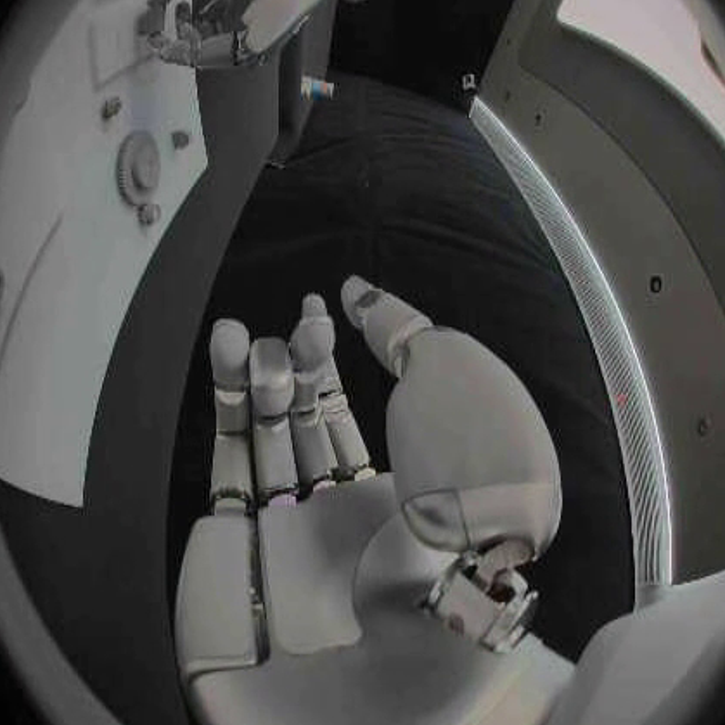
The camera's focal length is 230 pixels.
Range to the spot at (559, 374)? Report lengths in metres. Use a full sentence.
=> The camera sees the spot at (559, 374) at a depth of 0.826 metres.
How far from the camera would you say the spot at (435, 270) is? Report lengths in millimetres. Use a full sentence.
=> In camera coordinates, the spot at (435, 270) has a depth of 874 millimetres.
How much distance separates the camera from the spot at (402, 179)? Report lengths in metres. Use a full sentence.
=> The spot at (402, 179) sits 1.080 metres from the camera.
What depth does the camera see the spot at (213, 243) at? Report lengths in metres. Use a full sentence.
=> In camera coordinates, the spot at (213, 243) has a depth of 0.354 metres.
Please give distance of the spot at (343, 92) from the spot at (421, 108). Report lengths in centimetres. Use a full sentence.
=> The distance of the spot at (343, 92) from the spot at (421, 108) is about 79.6 centimetres.
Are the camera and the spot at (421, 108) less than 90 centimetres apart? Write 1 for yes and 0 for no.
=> 0
